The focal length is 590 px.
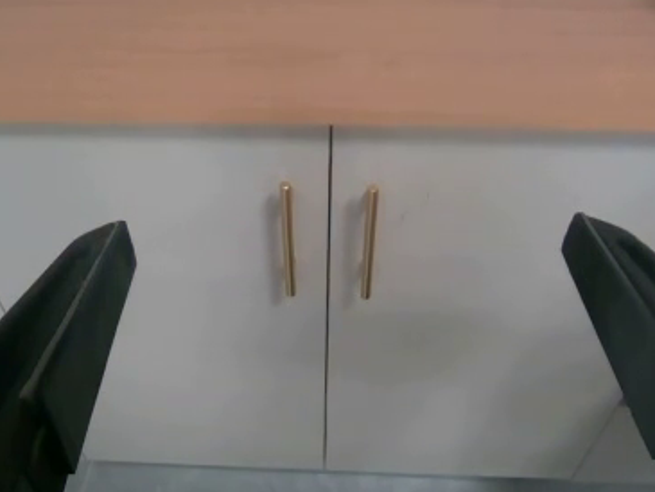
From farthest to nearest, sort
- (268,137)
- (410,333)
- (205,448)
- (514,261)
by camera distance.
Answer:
(205,448)
(410,333)
(514,261)
(268,137)

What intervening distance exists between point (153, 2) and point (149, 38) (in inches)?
4.46

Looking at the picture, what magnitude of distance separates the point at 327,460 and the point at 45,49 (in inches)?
28.30

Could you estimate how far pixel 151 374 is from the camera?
2.579 ft

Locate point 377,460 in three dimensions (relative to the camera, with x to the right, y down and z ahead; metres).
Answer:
(0.081, 0.351, 0.944)

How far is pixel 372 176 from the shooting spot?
1.856 feet

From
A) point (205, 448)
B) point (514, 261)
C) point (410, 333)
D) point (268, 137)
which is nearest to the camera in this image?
point (268, 137)

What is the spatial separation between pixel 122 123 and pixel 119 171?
6.7 cm

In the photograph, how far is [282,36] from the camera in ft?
2.058

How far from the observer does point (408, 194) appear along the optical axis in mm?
578

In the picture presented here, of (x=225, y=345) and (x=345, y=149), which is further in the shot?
(x=225, y=345)

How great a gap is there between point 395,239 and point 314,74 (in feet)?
0.613

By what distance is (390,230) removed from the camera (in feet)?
2.006

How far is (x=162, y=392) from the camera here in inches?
32.10

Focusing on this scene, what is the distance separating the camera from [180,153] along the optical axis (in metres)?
0.548

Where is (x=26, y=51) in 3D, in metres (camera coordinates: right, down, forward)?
(-0.303, -0.195, 0.581)

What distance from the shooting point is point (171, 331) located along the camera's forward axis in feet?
2.377

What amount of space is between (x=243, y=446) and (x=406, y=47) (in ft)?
2.108

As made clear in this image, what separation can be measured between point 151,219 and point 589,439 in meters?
0.719

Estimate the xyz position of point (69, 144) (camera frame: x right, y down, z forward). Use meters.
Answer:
(-0.243, -0.095, 0.544)

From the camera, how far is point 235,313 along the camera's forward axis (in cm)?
70.3

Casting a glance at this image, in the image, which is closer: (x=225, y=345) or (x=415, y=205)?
(x=415, y=205)
